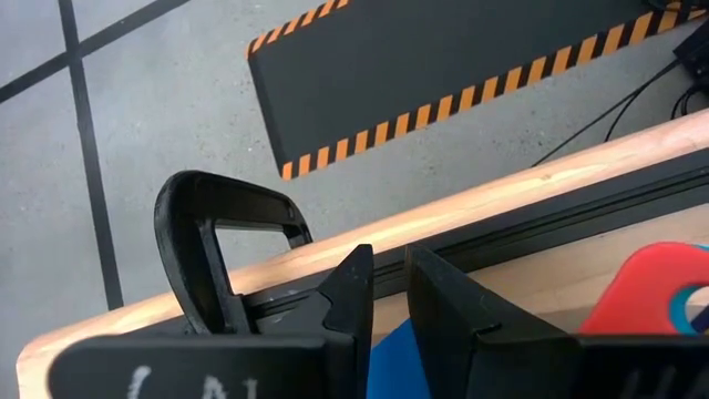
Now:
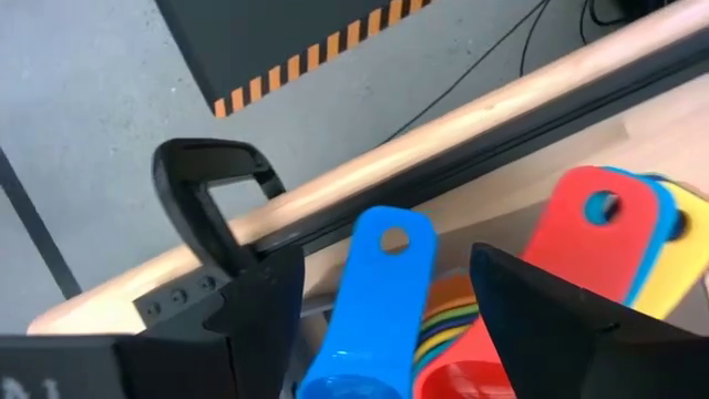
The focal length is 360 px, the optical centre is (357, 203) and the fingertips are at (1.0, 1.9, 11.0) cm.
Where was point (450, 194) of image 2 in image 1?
[482, 273]
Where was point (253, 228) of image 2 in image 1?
[255, 279]
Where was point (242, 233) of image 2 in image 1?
[239, 281]
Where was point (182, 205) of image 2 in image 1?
[175, 238]
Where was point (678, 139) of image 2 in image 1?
out of view
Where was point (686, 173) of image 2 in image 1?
out of view
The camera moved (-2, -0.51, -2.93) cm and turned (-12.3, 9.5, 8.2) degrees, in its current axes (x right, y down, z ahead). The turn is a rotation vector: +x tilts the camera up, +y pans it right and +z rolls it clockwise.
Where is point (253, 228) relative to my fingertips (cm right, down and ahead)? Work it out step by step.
Match in image 1: (255, 279)
Lens distortion: small
Without the rotation = (255, 279) rotated by (12.3, -9.5, -8.2) degrees = (198, 221)
Parallax in x = 198 - 253 = -55 px
Pixels from centre = 198 - 357 = -159 px
Depth = (focal length × move right - pixels from centre × move ahead) / parallax = (360 × (-2) - (-159) × (-2.93)) / (-55) = (-720 - 465.87) / (-55) = -1185.87 / (-55) = 21.6 cm
Right of the camera = (x - centre x) × depth / focal length = (253 - 357) × 21.6 / 360 = -6.2 cm
Down from the camera = (y - centre y) × depth / focal length = (228 - 203) × 21.6 / 360 = 1.5 cm
Offset = (right, down, depth) - fingertips = (-6.2, 1.5, 21.6) - (1.0, 1.9, 11.0) = (-7.2, -0.4, 10.6) cm
Between the fingers? no
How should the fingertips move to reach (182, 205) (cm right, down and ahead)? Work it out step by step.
Match in image 1: (175, 238)
Lens distortion: small
Without the rotation = (175, 238) rotated by (12.3, -9.5, -8.2) degrees = (96, 193)
Parallax in x = 96 - 182 = -86 px
Pixels from centre = 96 - 357 = -261 px
Depth = (focal length × move right - pixels from centre × move ahead) / parallax = (360 × (-2) - (-261) × (-2.93)) / (-86) = (-720 - 764.73) / (-86) = -1484.73 / (-86) = 17.3 cm
Right of the camera = (x - centre x) × depth / focal length = (182 - 357) × 17.3 / 360 = -8.4 cm
Down from the camera = (y - centre y) × depth / focal length = (205 - 203) × 17.3 / 360 = 0.1 cm
Offset = (right, down, depth) - fingertips = (-8.4, 0.1, 17.3) - (1.0, 1.9, 11.0) = (-9.4, -1.8, 6.3) cm
Between the fingers? no
